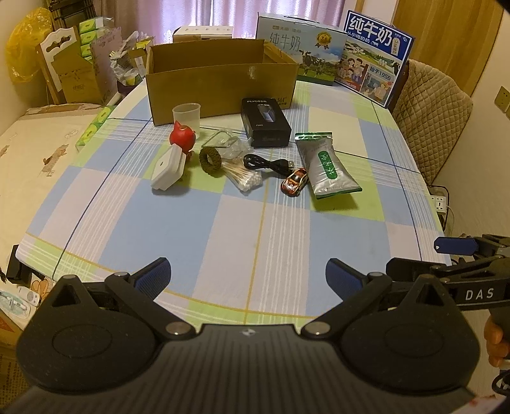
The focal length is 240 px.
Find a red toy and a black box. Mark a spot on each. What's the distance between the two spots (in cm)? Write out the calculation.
Red toy: pixel (182, 138), depth ~ 36.1 cm
Black box: pixel (266, 123), depth ~ 45.0 cm
Difference in the image plane ~ 15.0 cm
Depth difference = 45.0 - 36.1 = 8.9 cm
Distance = sqrt(difference in the image plane**2 + depth difference**2) = sqrt(15.0**2 + 8.9**2) = 17.4 cm
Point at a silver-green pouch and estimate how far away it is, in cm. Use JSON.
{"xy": [328, 166], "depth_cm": 38.4}
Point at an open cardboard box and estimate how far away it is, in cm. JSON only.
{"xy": [220, 86], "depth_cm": 45.9}
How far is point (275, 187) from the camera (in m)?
0.402
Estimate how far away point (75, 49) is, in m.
0.850
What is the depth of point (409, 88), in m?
0.678
